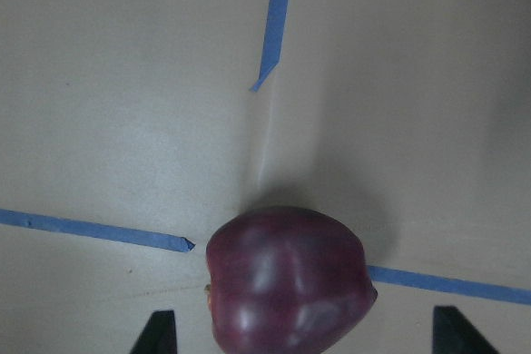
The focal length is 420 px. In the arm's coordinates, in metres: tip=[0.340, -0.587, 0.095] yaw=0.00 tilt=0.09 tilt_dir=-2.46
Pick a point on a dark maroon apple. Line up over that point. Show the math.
Dark maroon apple: pixel (287, 289)
Where the gripper would land: (301, 279)
Offset right in the picture ≈ -0.006 m
Offset up in the picture ≈ -0.004 m
Picture right, in the arm's axes = (cos(yaw), sin(yaw)) = (cos(0.00), sin(0.00)) = (1.000, 0.000)
Picture up, in the arm's axes = (-sin(yaw), cos(yaw)) = (0.000, 1.000)
Move = offset right * picture right + offset up * picture up = -0.006 * (1.000, 0.000) + (-0.004) * (0.000, 1.000) = (-0.006, -0.004) m
Goal = tip + move = (0.340, -0.587) + (-0.006, -0.004) = (0.334, -0.591) m
Distance to move = sqrt((-0.006)^2 + (-0.004)^2) = 0.007 m
Lined up before the move (within 0.02 m)? 0.007 < 0.02, so yes
